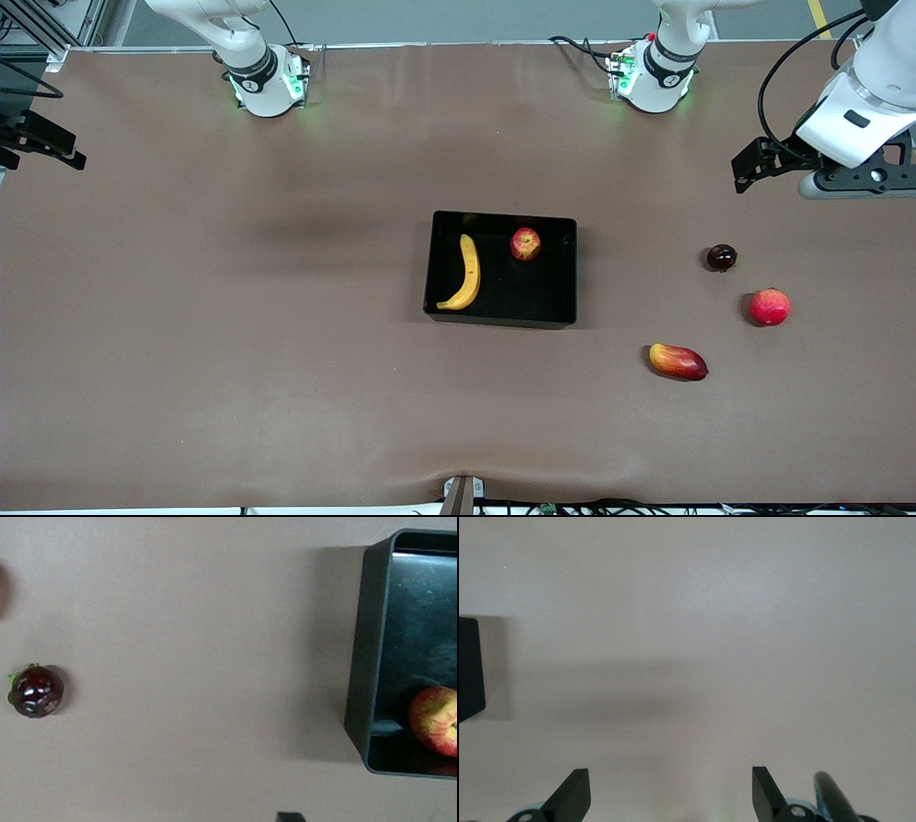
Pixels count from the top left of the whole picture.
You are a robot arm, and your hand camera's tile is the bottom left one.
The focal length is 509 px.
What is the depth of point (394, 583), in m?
0.575
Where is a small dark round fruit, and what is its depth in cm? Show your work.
Location: (36, 691)
Opposite edges: (12, 684), (62, 699)
Size in pixels = √((62 - 12)² + (699 - 684)²) = 52 px
Real size ≈ 5.9 cm
Distance from the camera = focal length · real size / size in pixels = 509 · 5.9 / 52 = 57.8 cm
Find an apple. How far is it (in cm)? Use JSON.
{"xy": [449, 722], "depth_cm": 53.0}
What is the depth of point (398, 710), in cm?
59.6
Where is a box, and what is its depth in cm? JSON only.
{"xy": [369, 655], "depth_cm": 51.8}
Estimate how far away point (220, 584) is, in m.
0.590
